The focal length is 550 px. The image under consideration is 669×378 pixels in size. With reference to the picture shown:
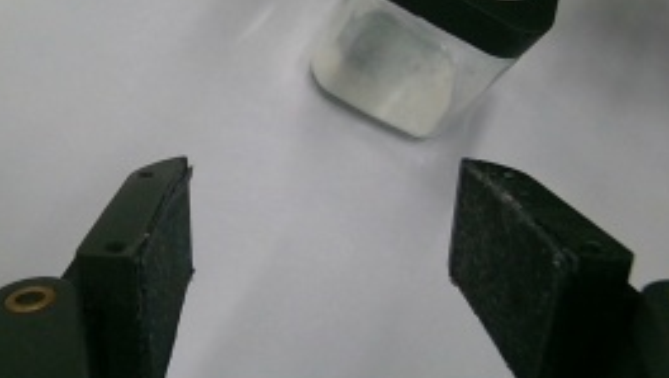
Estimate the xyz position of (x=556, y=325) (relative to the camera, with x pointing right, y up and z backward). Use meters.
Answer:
(0.030, -0.018, -0.078)

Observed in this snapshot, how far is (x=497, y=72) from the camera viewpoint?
0.22m

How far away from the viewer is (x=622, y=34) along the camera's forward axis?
1.234ft

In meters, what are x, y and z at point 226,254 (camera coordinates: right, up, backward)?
(-0.043, -0.026, -0.213)

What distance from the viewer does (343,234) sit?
237 millimetres

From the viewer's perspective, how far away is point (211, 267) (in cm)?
20.8

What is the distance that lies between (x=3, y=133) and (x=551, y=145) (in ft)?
0.87

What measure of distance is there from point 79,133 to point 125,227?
0.508 feet

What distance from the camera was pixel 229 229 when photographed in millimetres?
218

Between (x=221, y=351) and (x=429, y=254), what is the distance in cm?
10.3

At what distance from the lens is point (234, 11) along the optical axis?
26.9 centimetres

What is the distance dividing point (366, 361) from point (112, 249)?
0.16 metres

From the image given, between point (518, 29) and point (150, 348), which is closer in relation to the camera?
point (150, 348)

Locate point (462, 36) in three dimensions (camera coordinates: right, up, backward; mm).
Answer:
(46, 56, -209)

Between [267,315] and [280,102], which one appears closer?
[267,315]

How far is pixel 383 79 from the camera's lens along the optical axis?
240 millimetres

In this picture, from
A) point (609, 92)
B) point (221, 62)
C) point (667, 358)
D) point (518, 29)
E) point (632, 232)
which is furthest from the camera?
point (609, 92)

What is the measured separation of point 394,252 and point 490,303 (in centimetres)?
14.8

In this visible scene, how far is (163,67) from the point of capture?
24.0 cm

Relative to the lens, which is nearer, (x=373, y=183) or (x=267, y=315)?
(x=267, y=315)

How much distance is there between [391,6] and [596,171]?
0.550ft

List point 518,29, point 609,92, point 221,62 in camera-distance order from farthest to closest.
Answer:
point 609,92 > point 221,62 > point 518,29

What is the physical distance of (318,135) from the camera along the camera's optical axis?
254mm
